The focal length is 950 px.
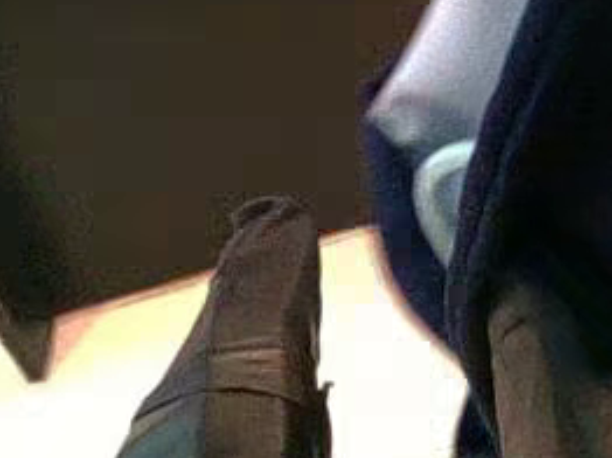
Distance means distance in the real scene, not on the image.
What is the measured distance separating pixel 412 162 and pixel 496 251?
1.8 cm

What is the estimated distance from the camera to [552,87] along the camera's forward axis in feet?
0.250

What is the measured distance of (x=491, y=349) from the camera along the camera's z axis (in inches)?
3.19

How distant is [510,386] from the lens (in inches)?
3.01

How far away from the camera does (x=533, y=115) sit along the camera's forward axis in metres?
0.078

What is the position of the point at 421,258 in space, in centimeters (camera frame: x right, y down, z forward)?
(1.3, 0.3, 10.4)

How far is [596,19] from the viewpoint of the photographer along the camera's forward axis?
0.074 m

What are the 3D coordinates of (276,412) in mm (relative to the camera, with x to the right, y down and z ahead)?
(-2, 13, 71)

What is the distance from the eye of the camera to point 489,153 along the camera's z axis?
0.082 m

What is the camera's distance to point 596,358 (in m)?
0.074

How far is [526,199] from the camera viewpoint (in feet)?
0.287

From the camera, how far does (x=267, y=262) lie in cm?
9.2

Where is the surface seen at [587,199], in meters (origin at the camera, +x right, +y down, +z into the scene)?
(0.027, -0.003, 0.089)
